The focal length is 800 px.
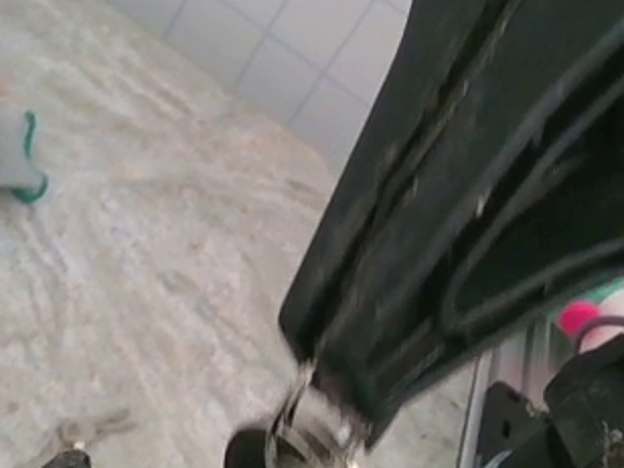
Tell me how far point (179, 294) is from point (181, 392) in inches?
2.74

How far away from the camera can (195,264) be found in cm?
51.7

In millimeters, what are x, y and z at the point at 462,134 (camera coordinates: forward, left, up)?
(77, -15, 10)

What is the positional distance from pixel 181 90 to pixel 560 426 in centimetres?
38.7

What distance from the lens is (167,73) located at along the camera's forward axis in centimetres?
64.8

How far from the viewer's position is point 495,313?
0.093 metres

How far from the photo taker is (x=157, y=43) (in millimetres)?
670

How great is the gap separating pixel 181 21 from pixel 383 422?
71.3 centimetres

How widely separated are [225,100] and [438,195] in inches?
23.87

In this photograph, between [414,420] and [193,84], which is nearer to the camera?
[414,420]

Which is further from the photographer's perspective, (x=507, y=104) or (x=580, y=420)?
(x=580, y=420)

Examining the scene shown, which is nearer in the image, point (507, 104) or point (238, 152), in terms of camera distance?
point (507, 104)

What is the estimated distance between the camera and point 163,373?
1.465 feet

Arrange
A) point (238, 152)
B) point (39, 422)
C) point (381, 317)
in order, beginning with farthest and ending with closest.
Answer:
point (238, 152) → point (39, 422) → point (381, 317)

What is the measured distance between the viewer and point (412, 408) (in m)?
0.530

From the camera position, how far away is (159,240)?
0.515 m

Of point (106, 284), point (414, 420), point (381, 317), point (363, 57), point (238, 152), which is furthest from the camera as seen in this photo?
point (363, 57)

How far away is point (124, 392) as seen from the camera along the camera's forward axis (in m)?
0.425

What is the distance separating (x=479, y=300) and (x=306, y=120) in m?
0.688

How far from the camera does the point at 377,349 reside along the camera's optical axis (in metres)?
0.078

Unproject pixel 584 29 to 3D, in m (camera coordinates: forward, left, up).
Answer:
(0.076, -0.026, 0.020)

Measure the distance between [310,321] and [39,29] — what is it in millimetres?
582

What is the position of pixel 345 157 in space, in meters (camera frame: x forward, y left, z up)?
(0.773, -0.033, 0.075)
